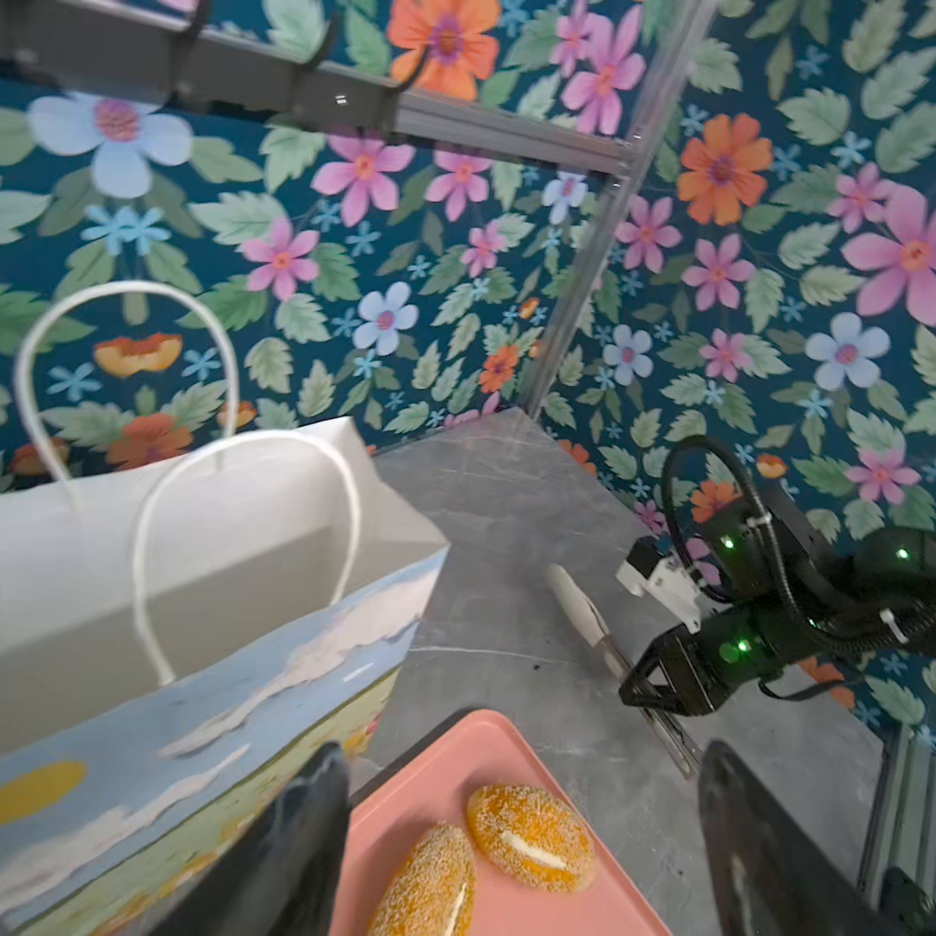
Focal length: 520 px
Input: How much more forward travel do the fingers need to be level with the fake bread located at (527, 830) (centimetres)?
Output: 19.0 cm
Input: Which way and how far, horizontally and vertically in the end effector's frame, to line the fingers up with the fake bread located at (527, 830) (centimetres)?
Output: right by 0.5 cm and down by 33.4 cm
